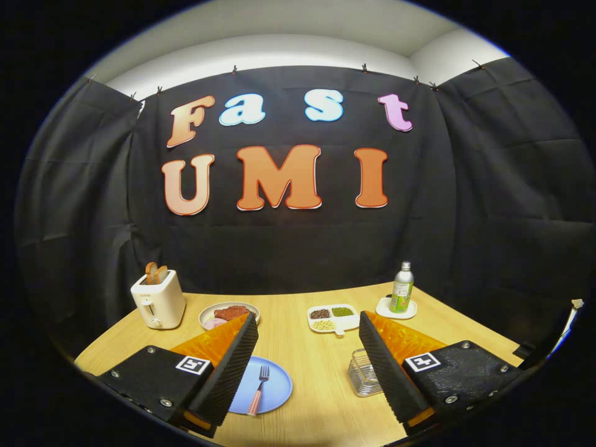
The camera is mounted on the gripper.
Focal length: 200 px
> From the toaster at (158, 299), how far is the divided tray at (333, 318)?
about 20.2 inches
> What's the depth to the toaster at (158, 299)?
about 17.0 inches
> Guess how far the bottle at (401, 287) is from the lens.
about 19.7 inches
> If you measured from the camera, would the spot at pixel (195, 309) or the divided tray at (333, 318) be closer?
the divided tray at (333, 318)
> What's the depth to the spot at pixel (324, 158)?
about 32.4 inches
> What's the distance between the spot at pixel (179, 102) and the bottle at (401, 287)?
about 55.4 inches
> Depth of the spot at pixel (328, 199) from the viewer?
about 33.1 inches
